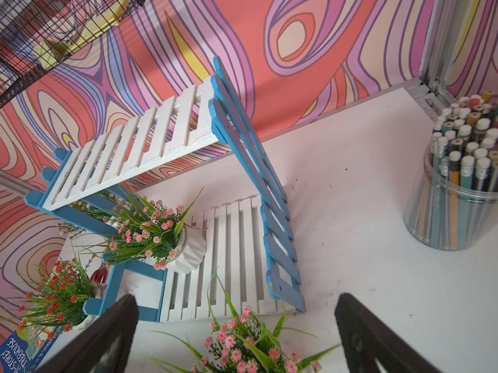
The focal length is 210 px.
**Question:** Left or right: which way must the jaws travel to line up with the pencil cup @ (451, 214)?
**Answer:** Right.

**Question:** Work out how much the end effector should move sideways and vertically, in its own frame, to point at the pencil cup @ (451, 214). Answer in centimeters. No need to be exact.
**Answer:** Right by 24 cm, down by 4 cm.

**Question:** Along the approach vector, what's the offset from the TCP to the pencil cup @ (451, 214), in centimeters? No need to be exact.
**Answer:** Around 14 cm.

